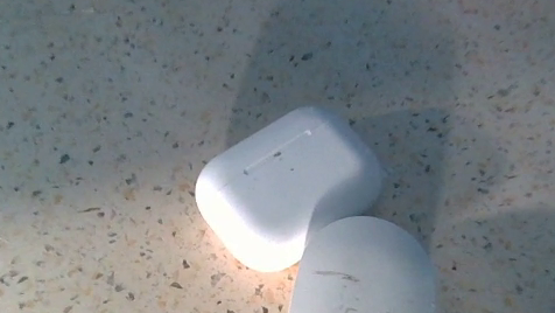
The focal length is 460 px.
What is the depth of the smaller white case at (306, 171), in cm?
15.3
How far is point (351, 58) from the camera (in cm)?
19.8
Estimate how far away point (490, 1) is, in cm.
22.0
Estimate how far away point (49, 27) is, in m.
0.20
